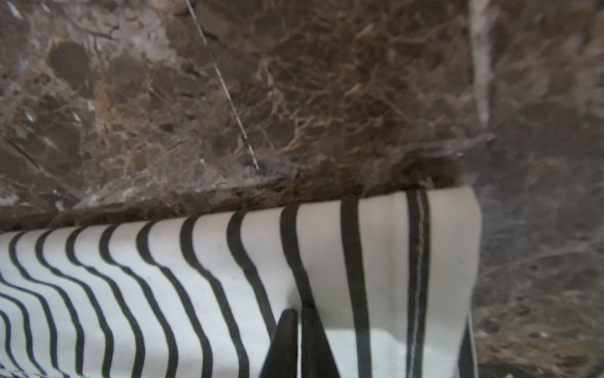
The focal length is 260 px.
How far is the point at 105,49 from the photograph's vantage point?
7.7cm

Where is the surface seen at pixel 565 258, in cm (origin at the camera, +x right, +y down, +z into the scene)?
(7.7, 1.9, 7.7)

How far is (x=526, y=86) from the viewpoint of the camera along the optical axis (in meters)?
0.061

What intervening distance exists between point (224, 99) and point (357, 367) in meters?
0.101

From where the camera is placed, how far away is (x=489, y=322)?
9.2 cm

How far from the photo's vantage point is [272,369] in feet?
0.226

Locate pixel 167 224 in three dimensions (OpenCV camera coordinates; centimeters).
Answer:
(-5.1, 1.2, 9.7)

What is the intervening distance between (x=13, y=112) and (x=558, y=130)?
0.575 feet

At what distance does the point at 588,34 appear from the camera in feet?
0.180

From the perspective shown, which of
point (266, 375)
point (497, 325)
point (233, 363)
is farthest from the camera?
point (233, 363)

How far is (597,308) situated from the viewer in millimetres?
82

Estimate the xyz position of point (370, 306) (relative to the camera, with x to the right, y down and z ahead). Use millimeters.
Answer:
(23, 36, 88)

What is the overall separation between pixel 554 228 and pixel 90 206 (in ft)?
0.536

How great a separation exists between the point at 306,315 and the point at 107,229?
0.086 meters

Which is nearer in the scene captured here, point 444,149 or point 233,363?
point 444,149

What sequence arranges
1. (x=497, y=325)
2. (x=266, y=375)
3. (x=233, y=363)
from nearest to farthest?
(x=266, y=375) < (x=497, y=325) < (x=233, y=363)

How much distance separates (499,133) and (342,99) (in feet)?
0.135

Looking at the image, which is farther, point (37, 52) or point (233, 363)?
point (233, 363)

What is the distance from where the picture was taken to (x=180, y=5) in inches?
2.66

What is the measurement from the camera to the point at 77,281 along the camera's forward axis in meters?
0.116

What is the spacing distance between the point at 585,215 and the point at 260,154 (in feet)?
0.302

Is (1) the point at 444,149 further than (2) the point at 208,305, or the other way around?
(2) the point at 208,305

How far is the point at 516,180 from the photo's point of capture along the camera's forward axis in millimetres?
70
